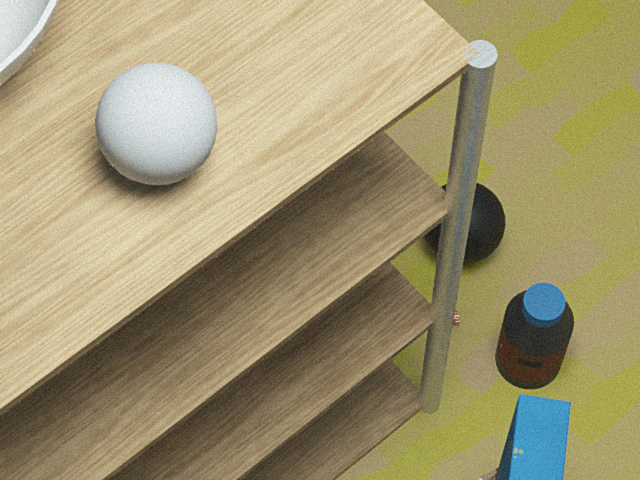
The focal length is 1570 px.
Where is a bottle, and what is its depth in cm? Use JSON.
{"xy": [534, 337], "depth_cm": 113.7}
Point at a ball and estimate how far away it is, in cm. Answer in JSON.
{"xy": [156, 123], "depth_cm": 70.1}
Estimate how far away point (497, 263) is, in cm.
125.8
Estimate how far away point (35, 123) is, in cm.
76.3
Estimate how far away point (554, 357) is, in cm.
115.8
